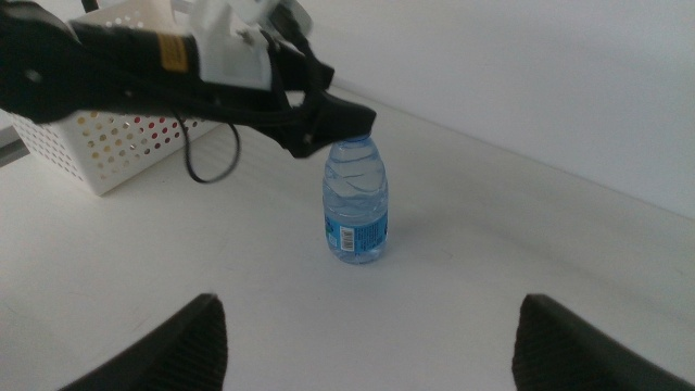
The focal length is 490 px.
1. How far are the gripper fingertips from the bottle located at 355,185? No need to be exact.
Roughly 13 in.
